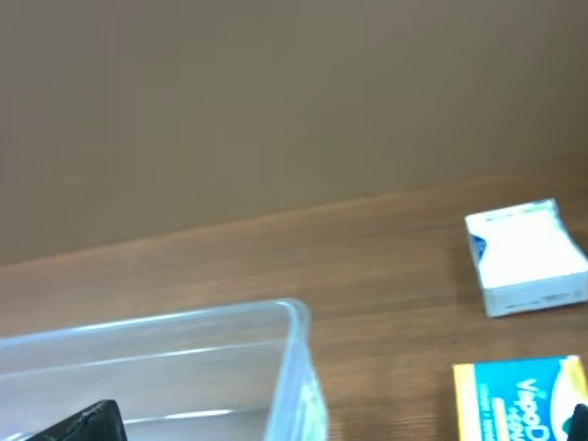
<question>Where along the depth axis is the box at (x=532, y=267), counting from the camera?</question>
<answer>roughly 36.8 centimeters</answer>
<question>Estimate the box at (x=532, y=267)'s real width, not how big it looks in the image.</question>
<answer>roughly 8.0 centimeters</answer>
